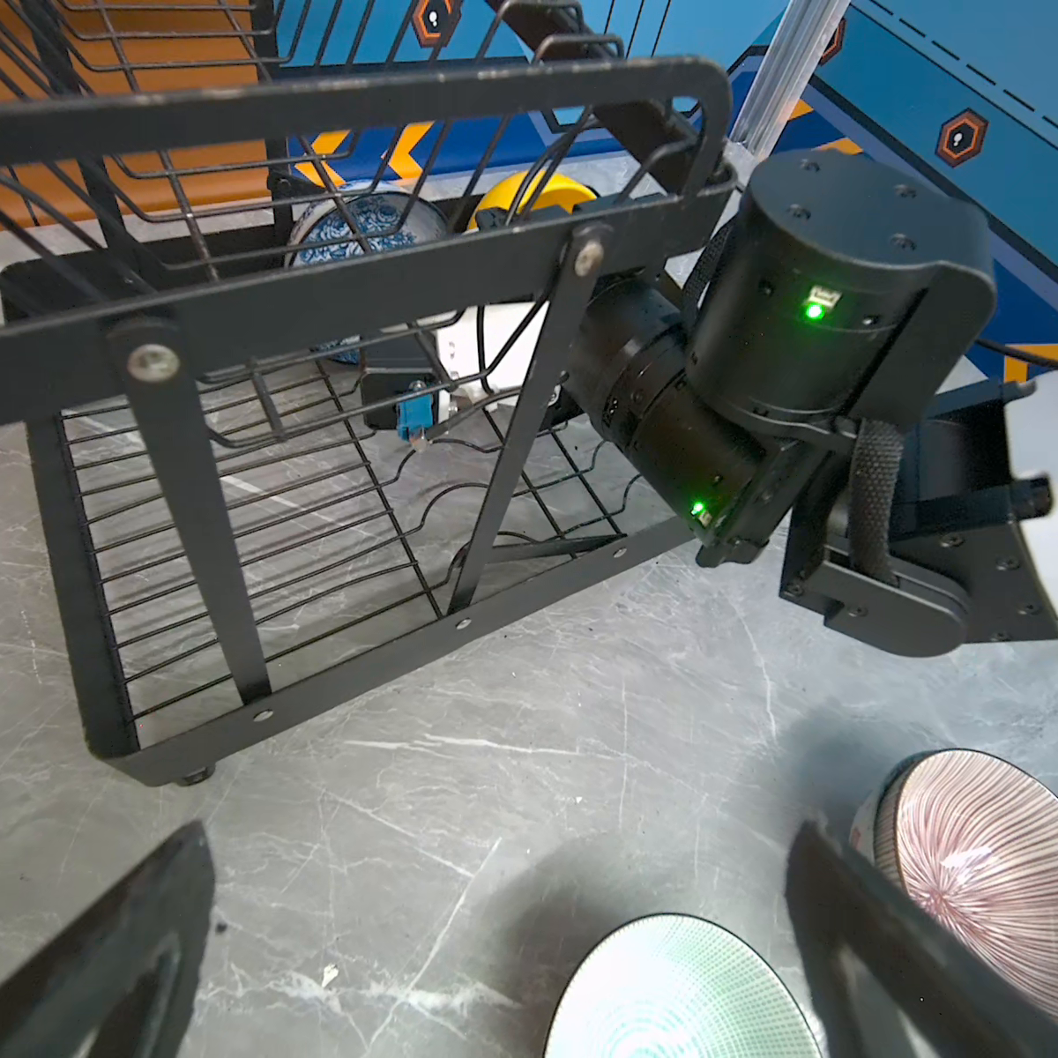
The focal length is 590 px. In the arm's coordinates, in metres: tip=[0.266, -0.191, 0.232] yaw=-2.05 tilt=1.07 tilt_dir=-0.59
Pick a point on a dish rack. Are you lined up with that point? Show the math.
Dish rack: at (321, 316)
Going straight down, the gripper lands at: (405, 917)
Gap right in the picture: about -0.040 m
Gap up in the picture: about 0.087 m
Picture right, in the arm's axes = (cos(yaw), sin(yaw)) = (cos(-2.05), sin(-2.05)) = (-0.461, -0.887)
Picture up, in the arm's axes = (-sin(yaw), cos(yaw)) = (0.887, -0.461)
Move = gap right * picture right + gap up * picture up = -0.040 * (-0.461, -0.887) + 0.087 * (0.887, -0.461) = (0.096, -0.005) m
New position = tip + move = (0.266, -0.191) + (0.096, -0.005) = (0.362, -0.196) m
Distance to move = sqrt(0.096^2 + (-0.005)^2) = 0.096 m
Lined up (within 0.02 m)? 0.096 >= 0.02, so no
